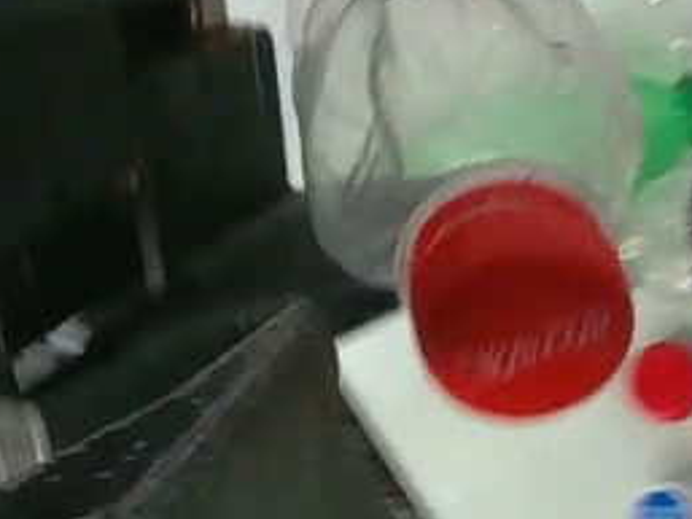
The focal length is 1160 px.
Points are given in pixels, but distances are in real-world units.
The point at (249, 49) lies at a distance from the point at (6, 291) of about 7.5 centimetres.
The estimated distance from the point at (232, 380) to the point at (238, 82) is 14.2 centimetres.
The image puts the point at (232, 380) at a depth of 11.7 centimetres.
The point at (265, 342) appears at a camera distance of 13.0 centimetres.
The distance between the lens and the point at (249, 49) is 25.2 centimetres.
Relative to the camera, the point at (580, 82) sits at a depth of 19.0 centimetres.
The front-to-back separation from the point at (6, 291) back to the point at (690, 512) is 21.7 centimetres.
